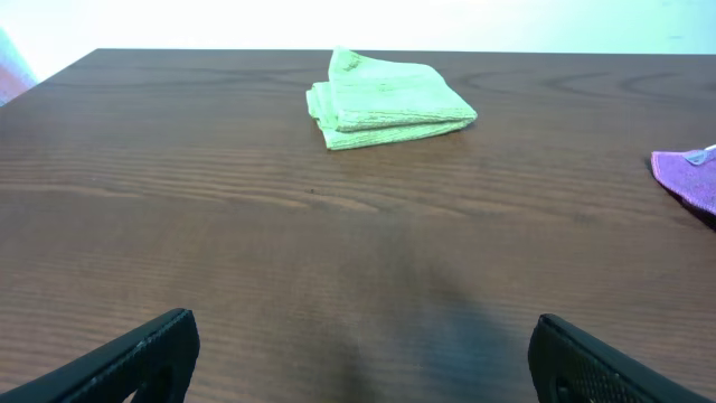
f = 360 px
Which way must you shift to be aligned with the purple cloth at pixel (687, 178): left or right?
right
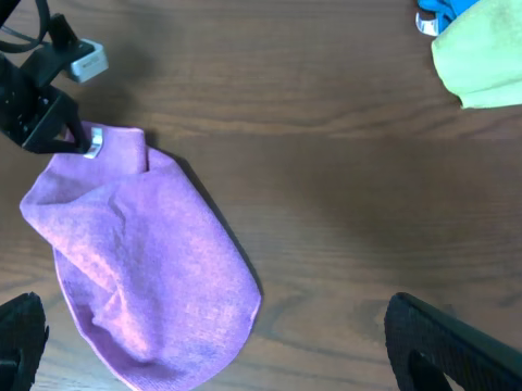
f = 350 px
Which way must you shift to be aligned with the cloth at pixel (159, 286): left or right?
left
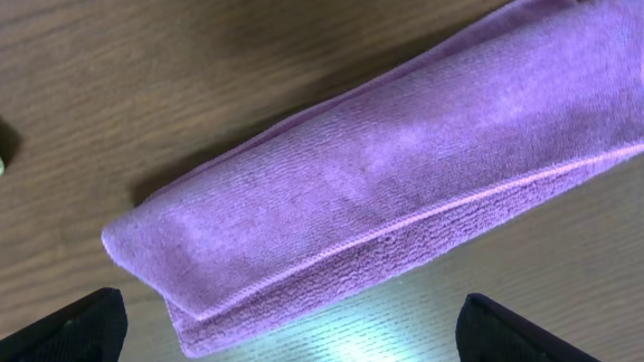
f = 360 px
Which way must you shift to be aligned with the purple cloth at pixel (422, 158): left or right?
right
